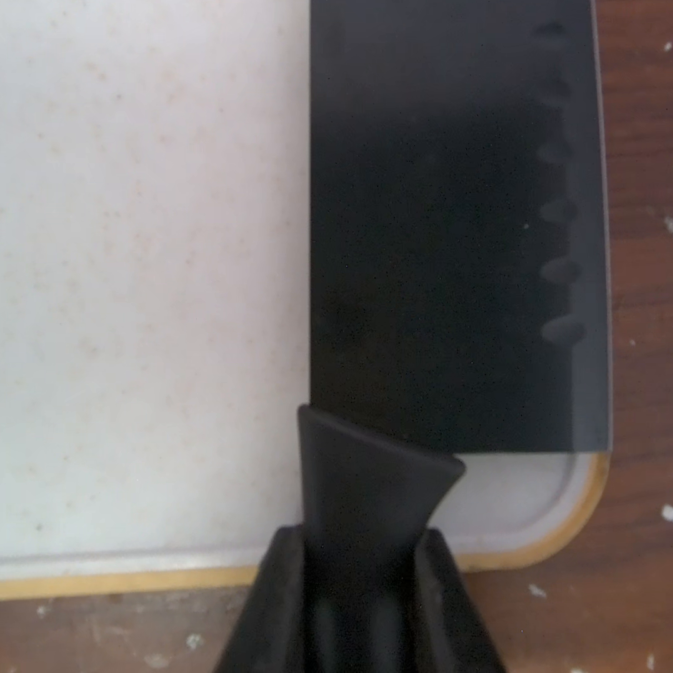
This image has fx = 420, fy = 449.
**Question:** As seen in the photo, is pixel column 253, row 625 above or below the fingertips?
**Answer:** below

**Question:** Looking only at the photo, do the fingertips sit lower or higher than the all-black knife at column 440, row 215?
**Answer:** lower

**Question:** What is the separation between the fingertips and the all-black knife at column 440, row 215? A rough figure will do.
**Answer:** 0.07 m

